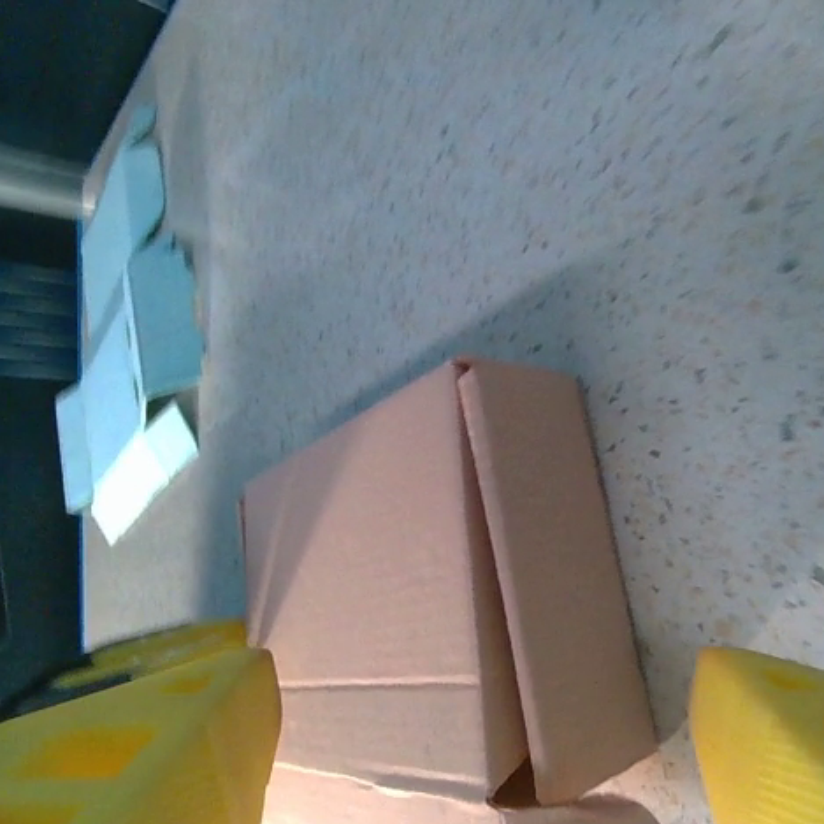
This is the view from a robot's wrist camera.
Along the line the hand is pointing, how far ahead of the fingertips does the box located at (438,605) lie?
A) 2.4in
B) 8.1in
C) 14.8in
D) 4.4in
A
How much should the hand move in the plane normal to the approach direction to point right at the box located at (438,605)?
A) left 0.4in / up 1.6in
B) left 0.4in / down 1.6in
B
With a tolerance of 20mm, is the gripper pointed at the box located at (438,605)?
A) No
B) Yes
A
